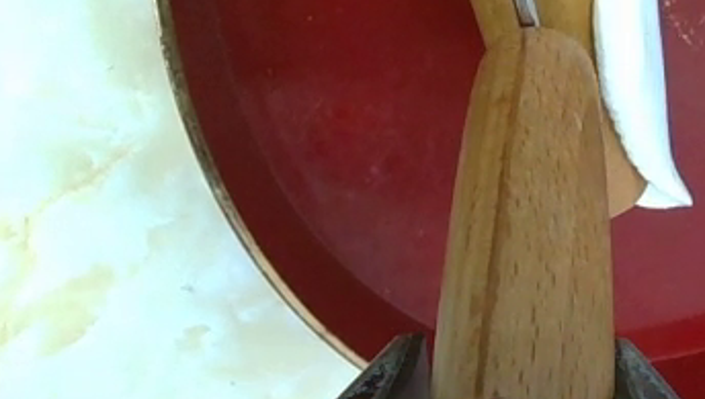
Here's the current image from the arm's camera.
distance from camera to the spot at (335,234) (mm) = 229
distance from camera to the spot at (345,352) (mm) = 218
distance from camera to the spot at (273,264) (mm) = 202
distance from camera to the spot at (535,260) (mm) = 128
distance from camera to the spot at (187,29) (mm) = 177
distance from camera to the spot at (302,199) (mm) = 221
